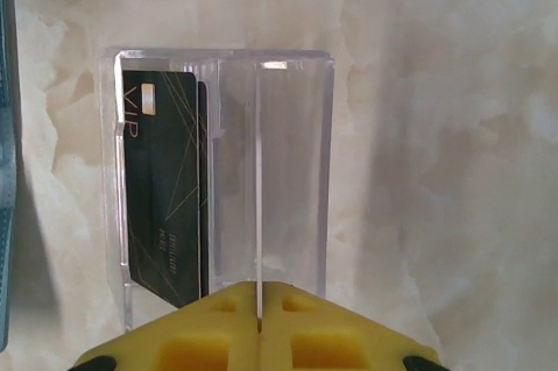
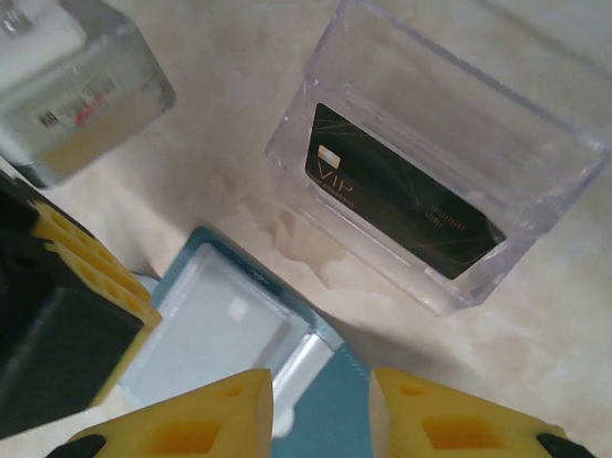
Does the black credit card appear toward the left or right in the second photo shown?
right
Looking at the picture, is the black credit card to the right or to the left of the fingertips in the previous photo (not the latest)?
left
